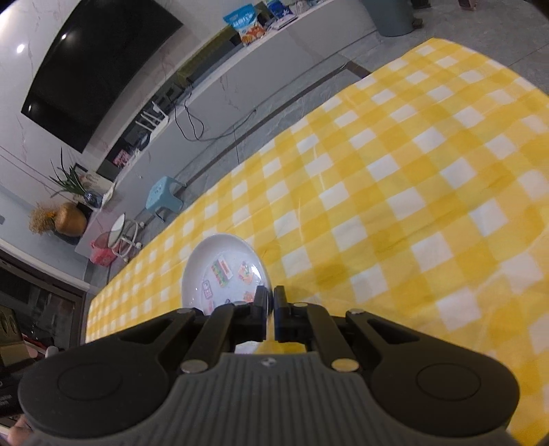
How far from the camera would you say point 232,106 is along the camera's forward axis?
4.606 ft

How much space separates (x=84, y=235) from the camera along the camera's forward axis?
1.974m

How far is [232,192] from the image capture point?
1.335 feet

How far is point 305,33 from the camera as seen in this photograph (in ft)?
3.616

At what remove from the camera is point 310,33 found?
1.107 meters

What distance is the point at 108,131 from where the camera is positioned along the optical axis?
1.545 m

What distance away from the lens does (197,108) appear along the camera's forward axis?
4.481ft

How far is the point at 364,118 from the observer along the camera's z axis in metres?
0.300

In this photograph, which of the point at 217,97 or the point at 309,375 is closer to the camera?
the point at 309,375

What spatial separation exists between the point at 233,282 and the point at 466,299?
0.588ft

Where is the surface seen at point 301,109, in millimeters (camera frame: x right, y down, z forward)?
(147, -584, 1136)

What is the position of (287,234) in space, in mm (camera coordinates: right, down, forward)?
(19, 4, 296)

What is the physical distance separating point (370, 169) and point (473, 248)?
141mm

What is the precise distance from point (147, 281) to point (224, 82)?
124.6cm

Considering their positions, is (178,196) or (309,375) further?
(178,196)

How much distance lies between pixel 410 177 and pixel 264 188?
199 millimetres

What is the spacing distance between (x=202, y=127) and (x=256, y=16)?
79.6 cm

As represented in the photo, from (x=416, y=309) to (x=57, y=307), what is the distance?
316.2 cm

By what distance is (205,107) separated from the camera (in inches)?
53.95

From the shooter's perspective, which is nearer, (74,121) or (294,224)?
(294,224)

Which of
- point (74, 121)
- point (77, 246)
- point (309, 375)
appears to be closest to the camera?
point (309, 375)

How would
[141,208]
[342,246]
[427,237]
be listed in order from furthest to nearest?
1. [141,208]
2. [342,246]
3. [427,237]

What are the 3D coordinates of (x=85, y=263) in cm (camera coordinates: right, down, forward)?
(-204.4, 35.8, 228.7)
